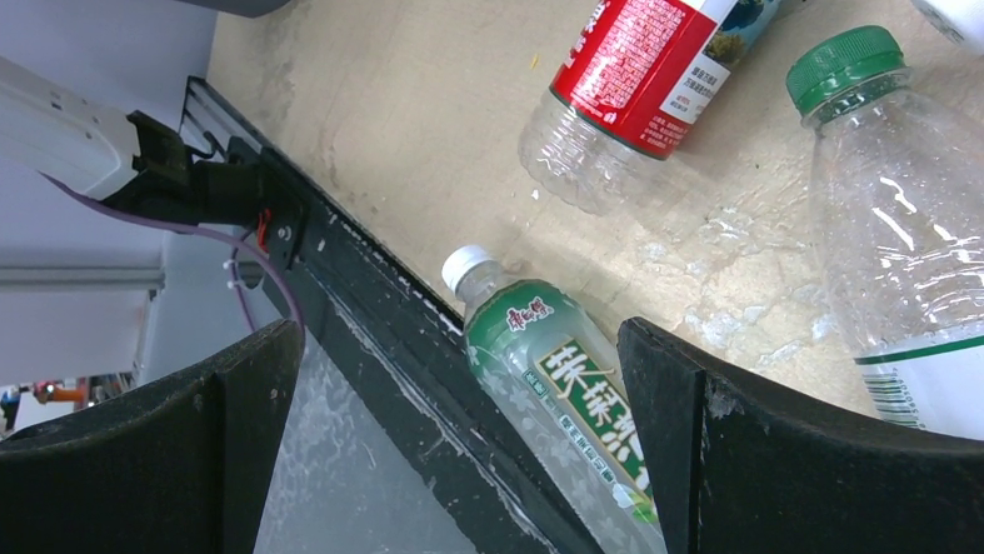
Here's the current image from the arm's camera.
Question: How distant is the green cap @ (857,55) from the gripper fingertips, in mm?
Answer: From the end effector fingertips to the green cap @ (857,55) it is 152 mm.

